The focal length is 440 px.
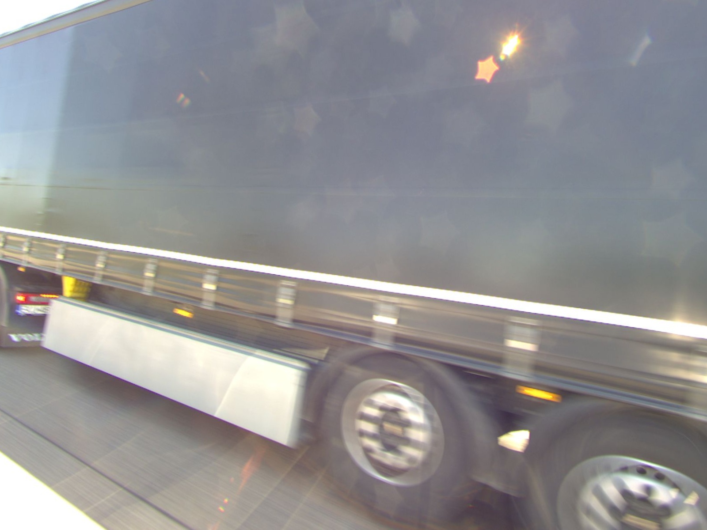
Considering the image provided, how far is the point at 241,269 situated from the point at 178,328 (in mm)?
1355

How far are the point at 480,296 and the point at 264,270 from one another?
5.20 ft

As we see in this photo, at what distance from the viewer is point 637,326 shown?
186cm

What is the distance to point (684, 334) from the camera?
1.78 m

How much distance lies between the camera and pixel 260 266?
10.4 ft

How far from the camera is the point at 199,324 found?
429 centimetres

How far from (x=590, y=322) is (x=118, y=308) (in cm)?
431

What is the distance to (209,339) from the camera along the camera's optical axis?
399 cm

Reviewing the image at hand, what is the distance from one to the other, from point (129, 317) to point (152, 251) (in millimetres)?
751

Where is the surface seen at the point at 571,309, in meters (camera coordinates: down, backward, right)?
(0.21, -2.05, 1.03)

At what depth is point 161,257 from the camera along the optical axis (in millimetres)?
3765

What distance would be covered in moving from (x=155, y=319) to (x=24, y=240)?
183cm

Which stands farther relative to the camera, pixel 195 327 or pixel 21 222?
pixel 21 222

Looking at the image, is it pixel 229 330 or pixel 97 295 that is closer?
pixel 229 330

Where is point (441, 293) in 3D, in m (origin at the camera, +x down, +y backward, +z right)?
(0.15, -2.35, 0.48)

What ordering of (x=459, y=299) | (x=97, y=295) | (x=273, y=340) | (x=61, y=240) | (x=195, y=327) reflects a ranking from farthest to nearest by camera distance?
1. (x=97, y=295)
2. (x=61, y=240)
3. (x=195, y=327)
4. (x=273, y=340)
5. (x=459, y=299)

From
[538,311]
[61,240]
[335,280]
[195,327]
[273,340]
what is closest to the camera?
[538,311]

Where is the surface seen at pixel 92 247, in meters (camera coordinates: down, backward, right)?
(-0.16, -4.32, -2.57)

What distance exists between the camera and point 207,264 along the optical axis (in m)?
3.50

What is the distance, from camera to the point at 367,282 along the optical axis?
2676 millimetres

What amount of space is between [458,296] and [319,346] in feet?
4.88

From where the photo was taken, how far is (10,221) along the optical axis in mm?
5390

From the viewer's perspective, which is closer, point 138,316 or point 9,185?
point 138,316
